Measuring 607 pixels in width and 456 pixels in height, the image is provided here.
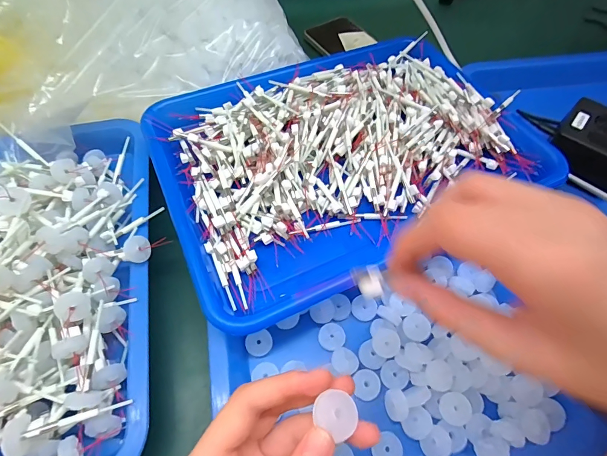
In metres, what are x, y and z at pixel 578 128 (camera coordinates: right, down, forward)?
(0.271, -0.098, 0.342)

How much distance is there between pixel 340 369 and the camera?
26.5 centimetres

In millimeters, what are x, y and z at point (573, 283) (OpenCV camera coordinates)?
(86, 18, 111)

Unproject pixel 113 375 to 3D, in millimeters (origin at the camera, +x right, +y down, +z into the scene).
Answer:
(-131, 102, 249)

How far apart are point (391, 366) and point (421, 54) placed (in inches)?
13.26

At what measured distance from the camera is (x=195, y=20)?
1.258 feet

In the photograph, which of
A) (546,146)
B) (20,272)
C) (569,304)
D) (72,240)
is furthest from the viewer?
(546,146)

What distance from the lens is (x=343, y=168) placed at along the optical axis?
322mm

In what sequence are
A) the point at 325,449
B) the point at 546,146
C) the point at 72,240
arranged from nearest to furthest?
the point at 325,449 → the point at 72,240 → the point at 546,146

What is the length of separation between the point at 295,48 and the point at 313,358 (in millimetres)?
324

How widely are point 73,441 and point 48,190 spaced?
0.211 m

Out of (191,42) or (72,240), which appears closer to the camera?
(72,240)

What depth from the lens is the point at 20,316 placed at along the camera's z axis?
24.9 centimetres

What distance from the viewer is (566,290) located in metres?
0.112

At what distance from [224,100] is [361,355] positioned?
275 millimetres

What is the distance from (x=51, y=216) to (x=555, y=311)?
0.371m

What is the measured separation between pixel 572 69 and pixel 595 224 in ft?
1.632

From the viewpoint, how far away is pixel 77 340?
0.822 feet

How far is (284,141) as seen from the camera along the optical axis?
32.4 centimetres

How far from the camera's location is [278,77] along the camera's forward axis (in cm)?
35.9

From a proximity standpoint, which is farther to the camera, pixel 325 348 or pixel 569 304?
pixel 325 348

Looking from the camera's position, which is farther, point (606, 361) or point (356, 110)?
point (356, 110)

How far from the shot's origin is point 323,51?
1.560 ft
